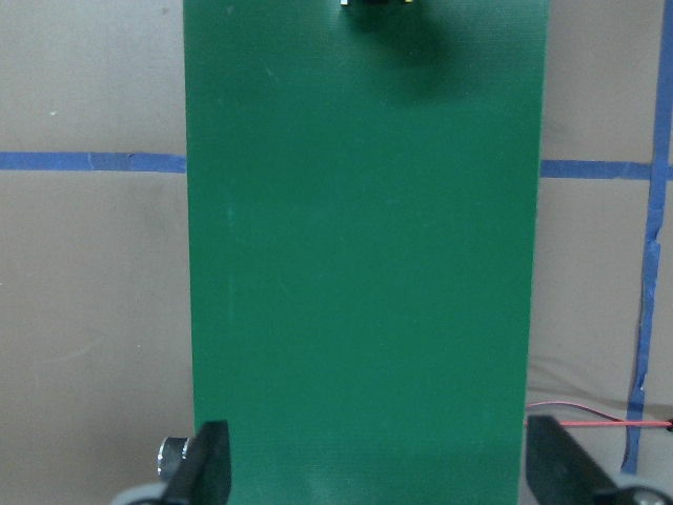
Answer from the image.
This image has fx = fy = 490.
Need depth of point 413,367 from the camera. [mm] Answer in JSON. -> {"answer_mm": 218}
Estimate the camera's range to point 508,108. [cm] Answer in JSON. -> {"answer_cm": 20.4}
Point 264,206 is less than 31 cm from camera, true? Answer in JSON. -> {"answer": true}
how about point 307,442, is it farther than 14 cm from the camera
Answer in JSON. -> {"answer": true}
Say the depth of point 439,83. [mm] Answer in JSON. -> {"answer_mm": 203}
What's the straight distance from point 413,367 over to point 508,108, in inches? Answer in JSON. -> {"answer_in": 4.7}
